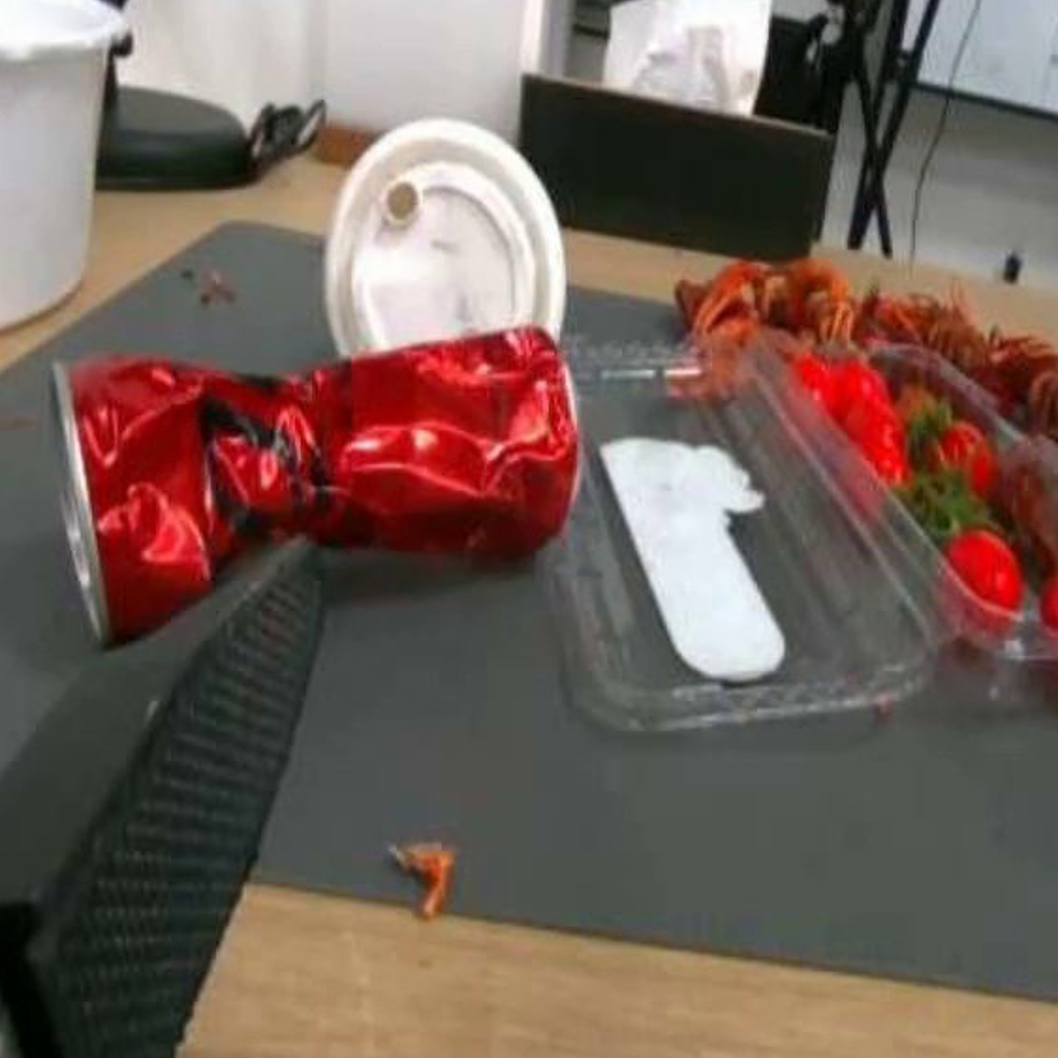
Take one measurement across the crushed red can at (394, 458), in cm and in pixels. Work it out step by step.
Real size ≈ 12.8 cm
Edge pixels: (64, 506), (576, 433)
Apparent size = √((576 - 64)² + (506 - 433)²) = 517 px
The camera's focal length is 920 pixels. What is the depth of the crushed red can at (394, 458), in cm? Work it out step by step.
Distance = focal length × real size / apparent size = 920 × 12.8 / 517 = 22.8 cm
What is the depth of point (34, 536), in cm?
26.0
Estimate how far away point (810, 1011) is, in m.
0.174
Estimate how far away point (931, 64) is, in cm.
242.3
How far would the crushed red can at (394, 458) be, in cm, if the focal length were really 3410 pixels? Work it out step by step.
Distance = focal length × real size / apparent size = 3410 × 12.8 / 517 = 84.4 cm
